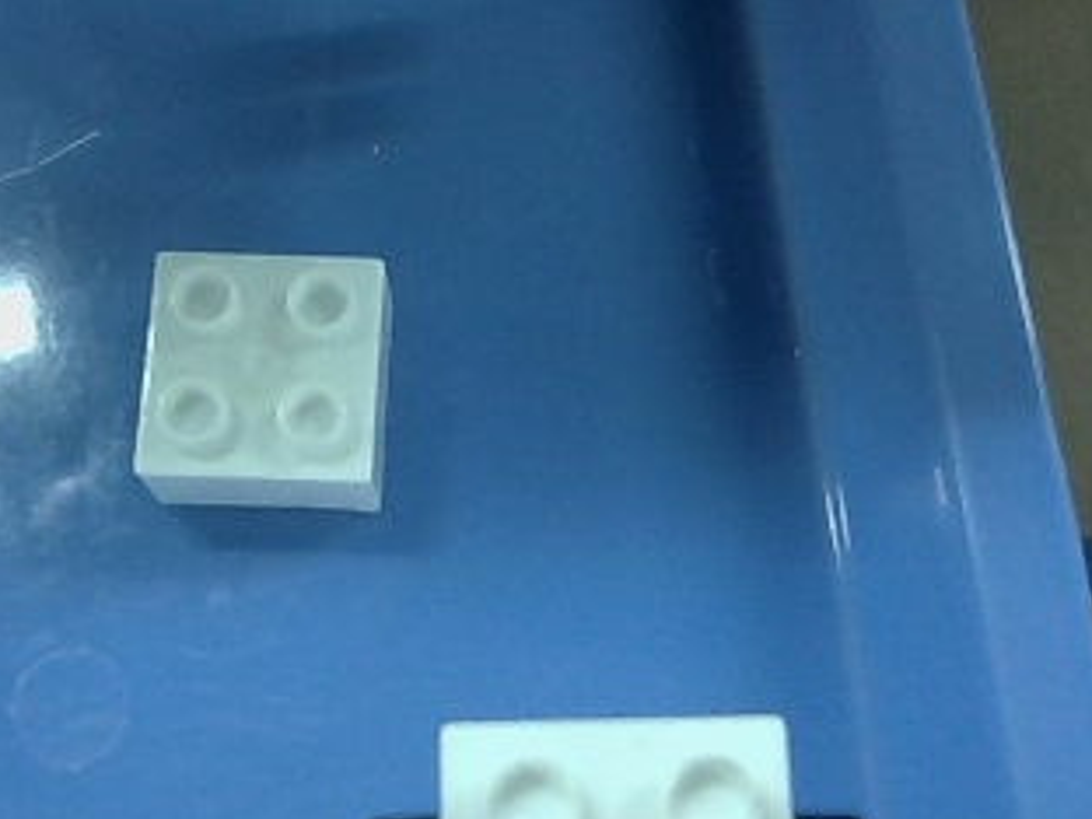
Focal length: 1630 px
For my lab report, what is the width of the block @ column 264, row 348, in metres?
roughly 0.033 metres

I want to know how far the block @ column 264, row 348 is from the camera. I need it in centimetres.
roughly 22.5 centimetres

